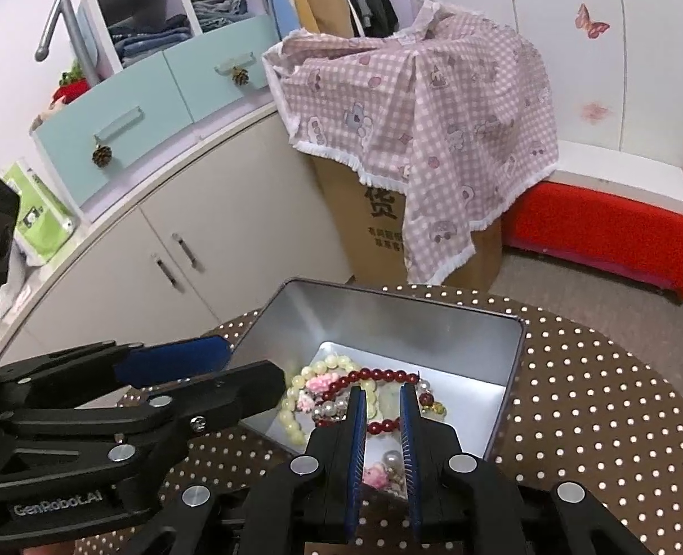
How far does the camera sit from the surface at (553, 374)?
Answer:
0.180 meters.
How far does the camera sit from the open silver tin located at (385, 318)?
Answer:
0.195 meters.
How far does the camera sit from the surface at (217, 505)?
Answer:
0.060 meters.
How far does the camera sit from the surface at (216, 297)?
Answer:
0.900 meters.
